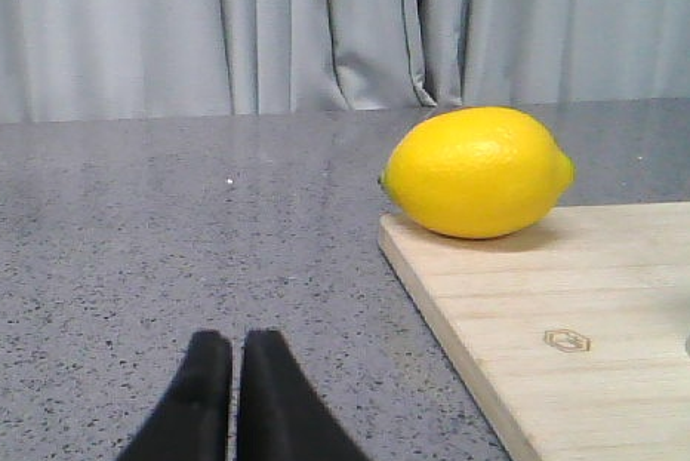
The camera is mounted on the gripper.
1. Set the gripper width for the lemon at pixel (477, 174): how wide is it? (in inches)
3 in.
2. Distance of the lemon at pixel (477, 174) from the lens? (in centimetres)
35 cm.
